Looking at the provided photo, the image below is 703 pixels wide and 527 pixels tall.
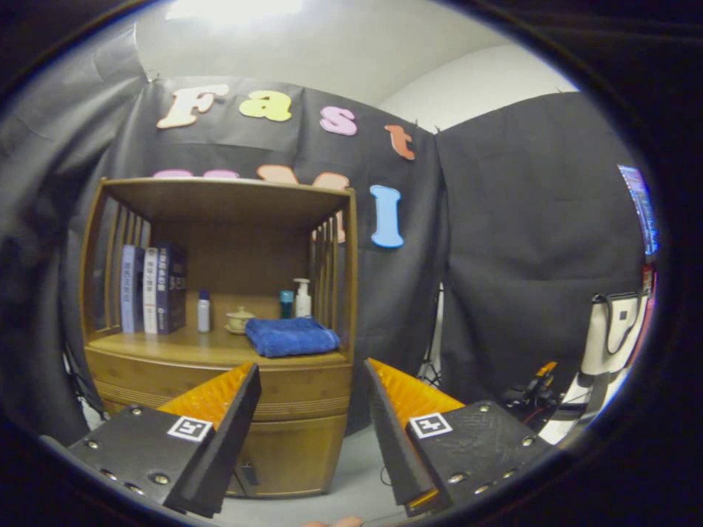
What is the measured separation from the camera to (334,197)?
1.686ft

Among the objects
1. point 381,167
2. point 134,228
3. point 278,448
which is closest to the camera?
point 278,448

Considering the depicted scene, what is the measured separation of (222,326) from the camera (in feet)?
2.076

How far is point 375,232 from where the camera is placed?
1000mm

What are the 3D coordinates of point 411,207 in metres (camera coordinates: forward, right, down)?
(1.153, 0.309, -0.320)

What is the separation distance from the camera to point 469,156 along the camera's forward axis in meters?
1.210

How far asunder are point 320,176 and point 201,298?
701 mm

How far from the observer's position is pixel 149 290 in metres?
0.432

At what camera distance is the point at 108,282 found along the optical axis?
31.5 cm

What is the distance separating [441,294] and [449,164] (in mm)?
935

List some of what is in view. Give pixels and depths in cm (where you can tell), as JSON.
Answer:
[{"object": "wooden cabinet", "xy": [219, 351], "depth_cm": 39.5}, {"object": "small lidded cup", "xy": [240, 319], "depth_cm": 56.1}, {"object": "small dark handle", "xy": [250, 473]}, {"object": "folded blue towel", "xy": [292, 336], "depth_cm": 42.6}, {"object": "white pump bottle", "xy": [302, 298], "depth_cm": 66.9}, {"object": "plain wooden door panel", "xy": [294, 454]}]

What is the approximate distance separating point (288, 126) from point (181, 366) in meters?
1.110

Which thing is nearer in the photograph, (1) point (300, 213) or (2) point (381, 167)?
(1) point (300, 213)

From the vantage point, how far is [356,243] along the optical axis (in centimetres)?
48.5

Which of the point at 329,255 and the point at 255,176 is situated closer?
the point at 329,255

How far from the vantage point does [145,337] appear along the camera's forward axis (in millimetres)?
375

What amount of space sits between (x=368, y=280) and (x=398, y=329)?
0.967 ft

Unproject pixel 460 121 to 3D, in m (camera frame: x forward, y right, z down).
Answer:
(1.325, 0.855, -1.184)
